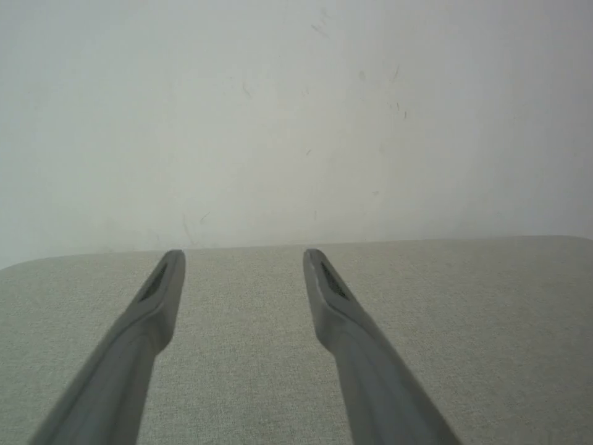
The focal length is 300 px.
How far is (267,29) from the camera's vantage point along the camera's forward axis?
18.44 inches

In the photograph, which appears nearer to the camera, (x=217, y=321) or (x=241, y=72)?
(x=217, y=321)

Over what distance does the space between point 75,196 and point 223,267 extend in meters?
0.340

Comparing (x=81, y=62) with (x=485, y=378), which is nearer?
(x=485, y=378)

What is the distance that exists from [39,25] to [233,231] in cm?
45.9

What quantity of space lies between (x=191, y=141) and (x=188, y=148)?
0.040ft

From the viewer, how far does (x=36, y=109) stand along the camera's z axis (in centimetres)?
42.9

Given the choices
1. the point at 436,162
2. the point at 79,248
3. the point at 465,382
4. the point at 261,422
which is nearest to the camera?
the point at 261,422

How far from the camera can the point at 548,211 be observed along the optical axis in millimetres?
786

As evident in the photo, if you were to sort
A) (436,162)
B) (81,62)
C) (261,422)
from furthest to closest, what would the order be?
(436,162) → (81,62) → (261,422)

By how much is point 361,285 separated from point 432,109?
403 millimetres

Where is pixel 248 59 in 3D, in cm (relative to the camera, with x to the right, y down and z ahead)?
(-7.7, -26.5, 47.9)

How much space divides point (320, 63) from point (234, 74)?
0.146 meters

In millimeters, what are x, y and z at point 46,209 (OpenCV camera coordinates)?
(-460, -24, 502)

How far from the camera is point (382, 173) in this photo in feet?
2.074

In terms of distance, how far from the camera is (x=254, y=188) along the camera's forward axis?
1.898 ft

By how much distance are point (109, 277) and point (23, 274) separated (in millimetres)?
138

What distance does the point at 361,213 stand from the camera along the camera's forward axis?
0.663 metres

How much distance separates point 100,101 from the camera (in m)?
0.449

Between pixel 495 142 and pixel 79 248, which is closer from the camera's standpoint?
pixel 79 248

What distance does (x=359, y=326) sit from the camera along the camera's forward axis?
0.074 metres

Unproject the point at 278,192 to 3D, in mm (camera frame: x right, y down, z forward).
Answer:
(-35, -59, 595)

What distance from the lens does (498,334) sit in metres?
0.313
